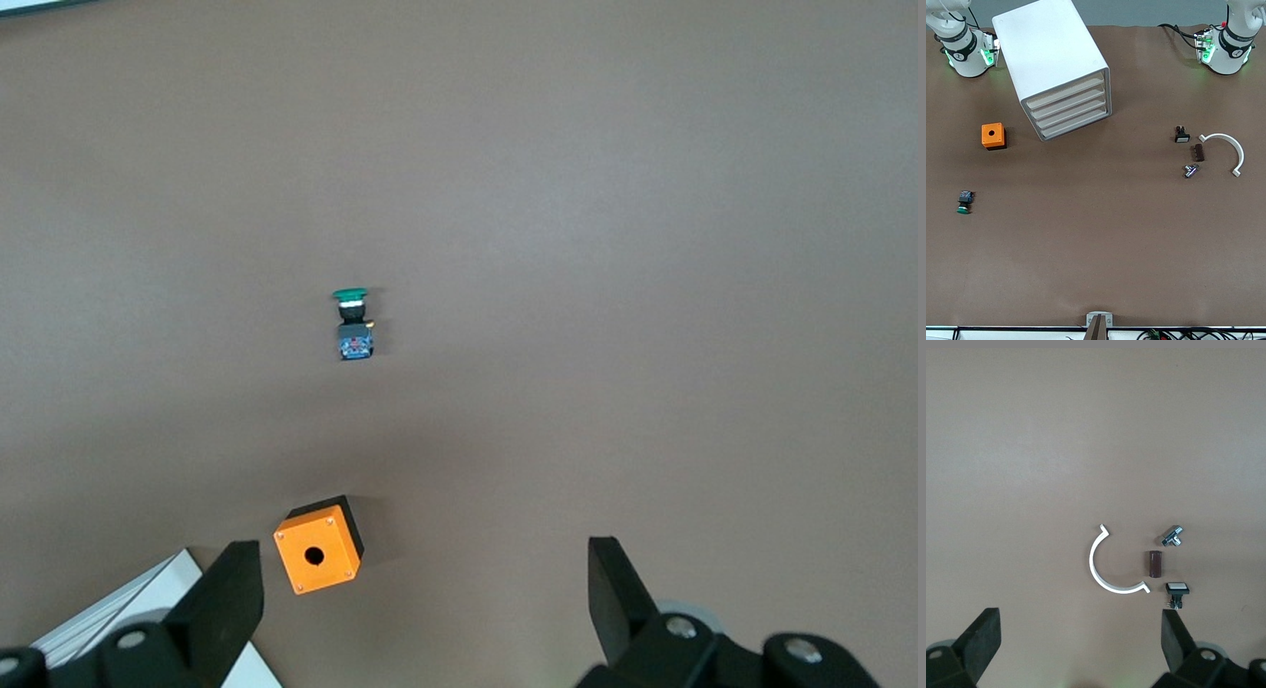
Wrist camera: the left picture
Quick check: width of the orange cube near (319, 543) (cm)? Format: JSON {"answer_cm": 8.1}
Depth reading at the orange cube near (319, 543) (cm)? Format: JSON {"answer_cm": 61.4}
